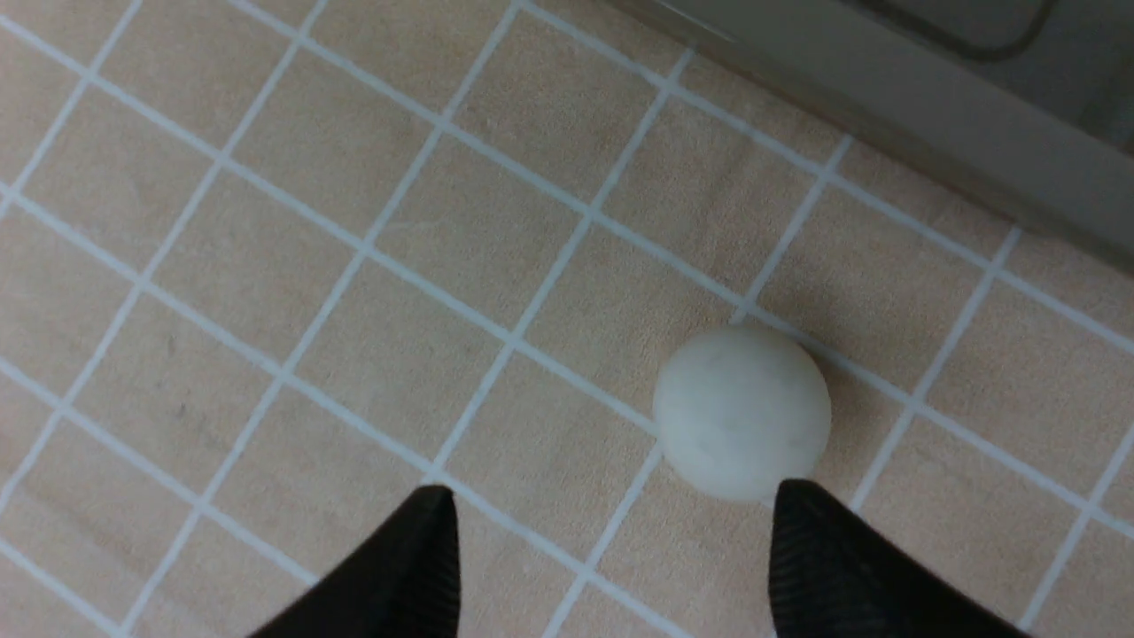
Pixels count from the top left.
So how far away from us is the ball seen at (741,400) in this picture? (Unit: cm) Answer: 16.8 centimetres
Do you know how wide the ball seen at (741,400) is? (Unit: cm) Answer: 3.8 centimetres
